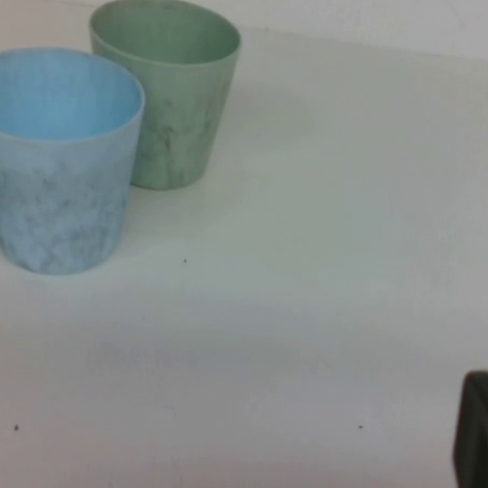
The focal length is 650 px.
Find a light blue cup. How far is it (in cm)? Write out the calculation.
Position in the image: (50, 116)
Edge pixels: (21, 265), (56, 49)
Apparent span = sqrt((56 - 21)^2 + (265 - 49)^2) = 219 px
True span: about 9.9 cm
Distance = focal length * true span / apparent span = 650 * 9.9 / 219 = 29.4 cm
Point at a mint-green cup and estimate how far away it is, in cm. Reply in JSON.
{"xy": [179, 46], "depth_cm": 38.1}
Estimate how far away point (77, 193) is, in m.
0.261
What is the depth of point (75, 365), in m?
0.279
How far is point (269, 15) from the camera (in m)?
0.569
